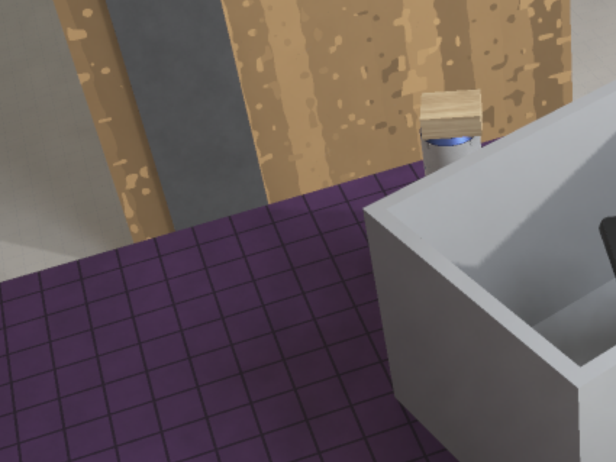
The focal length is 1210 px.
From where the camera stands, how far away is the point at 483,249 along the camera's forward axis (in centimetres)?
105.0

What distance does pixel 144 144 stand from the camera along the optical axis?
2159 mm

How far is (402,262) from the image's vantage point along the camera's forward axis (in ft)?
3.110

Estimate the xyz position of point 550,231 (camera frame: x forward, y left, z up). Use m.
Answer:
(1.086, -0.219, 0.000)

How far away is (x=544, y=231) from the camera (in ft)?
3.549

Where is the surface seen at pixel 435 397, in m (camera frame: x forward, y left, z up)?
(1.015, -0.107, -0.140)

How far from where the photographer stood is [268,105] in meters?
2.178

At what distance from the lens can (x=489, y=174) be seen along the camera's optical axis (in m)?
1.008

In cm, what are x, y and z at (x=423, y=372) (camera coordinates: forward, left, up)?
(101.3, -9.7, -11.9)

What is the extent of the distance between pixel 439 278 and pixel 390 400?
0.240 metres

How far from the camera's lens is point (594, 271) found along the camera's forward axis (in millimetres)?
1152

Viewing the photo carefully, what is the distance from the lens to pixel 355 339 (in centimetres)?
117.5

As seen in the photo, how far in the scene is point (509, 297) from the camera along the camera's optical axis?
1.101 m
